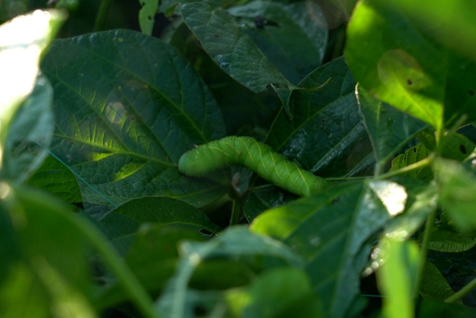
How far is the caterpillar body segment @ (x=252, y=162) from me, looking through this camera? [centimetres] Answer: Roughly 32.0 centimetres.
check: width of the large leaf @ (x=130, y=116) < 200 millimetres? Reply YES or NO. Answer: YES.
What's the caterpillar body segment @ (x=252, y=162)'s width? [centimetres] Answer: Roughly 1.5 centimetres.
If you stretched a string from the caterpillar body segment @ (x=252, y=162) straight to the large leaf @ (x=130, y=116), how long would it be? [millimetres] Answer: Roughly 63 millimetres.
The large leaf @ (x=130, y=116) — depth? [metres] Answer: Roughly 0.314 metres.
